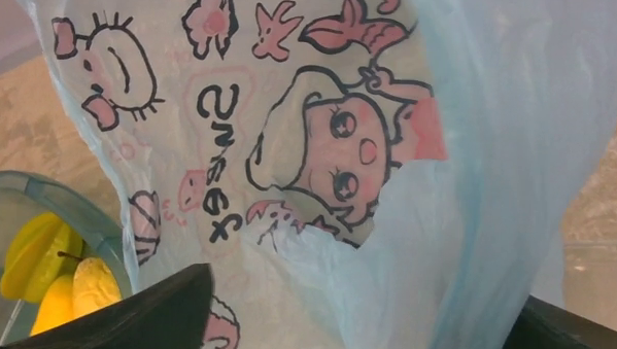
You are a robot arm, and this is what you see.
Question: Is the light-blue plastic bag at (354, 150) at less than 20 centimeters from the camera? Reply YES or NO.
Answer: NO.

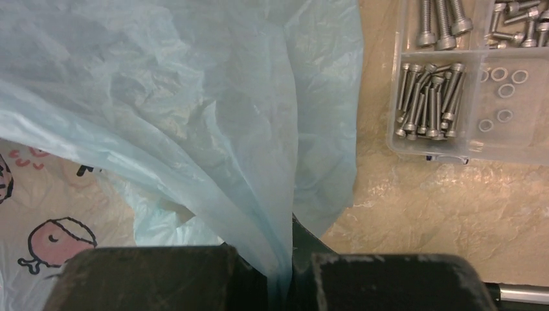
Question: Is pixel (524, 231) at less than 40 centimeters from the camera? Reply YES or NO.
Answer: YES.

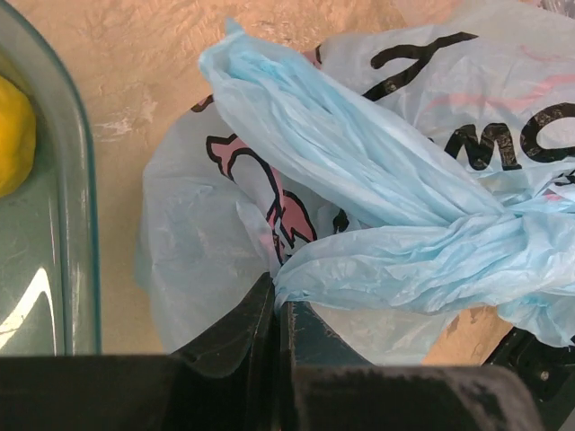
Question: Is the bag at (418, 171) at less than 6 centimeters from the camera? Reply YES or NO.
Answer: NO.

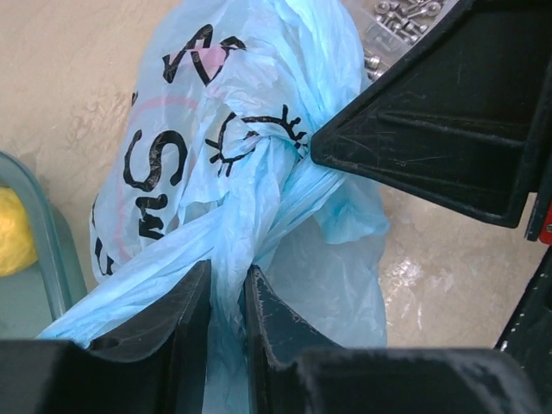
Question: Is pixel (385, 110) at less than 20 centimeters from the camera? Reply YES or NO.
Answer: YES.

